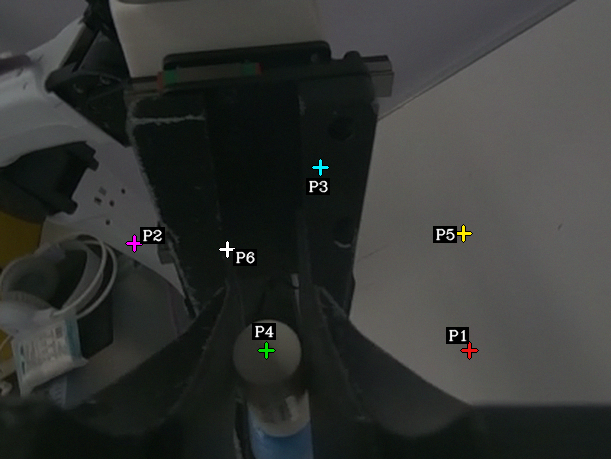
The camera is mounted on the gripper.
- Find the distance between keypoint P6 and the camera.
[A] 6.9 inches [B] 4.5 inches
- A
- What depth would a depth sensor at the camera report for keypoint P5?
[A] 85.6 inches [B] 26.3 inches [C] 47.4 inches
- B
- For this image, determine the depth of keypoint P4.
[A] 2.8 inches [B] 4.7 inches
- B
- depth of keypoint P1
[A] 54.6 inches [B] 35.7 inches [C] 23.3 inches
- C
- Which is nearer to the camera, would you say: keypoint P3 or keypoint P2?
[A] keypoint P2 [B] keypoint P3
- B
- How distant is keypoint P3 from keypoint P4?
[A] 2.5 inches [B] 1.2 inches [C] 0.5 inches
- A
